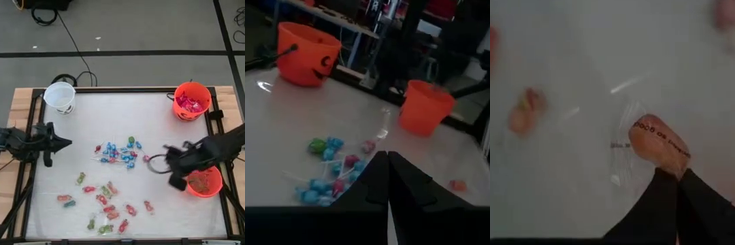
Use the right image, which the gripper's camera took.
**The surface at [668, 206] and the surface at [520, 144]: which of them is farther from the lens? Format: JSON**
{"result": "surface at [520, 144]"}

**How much distance separates the camera from the surface at [522, 94]? (Unit: centimeters) Format: JSON**
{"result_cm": 29.5}

**Let me know the depth of the surface at [704, 86]. (Unit: centimeters) Format: JSON**
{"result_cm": 25.3}

**Report the depth value at the surface at [619, 219]. (Unit: centimeters) Format: JSON**
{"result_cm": 27.7}

**Work out how far the surface at [520, 144] is from the surface at [619, 219]. (Unit: centimeters) Format: JSON**
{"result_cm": 12.5}

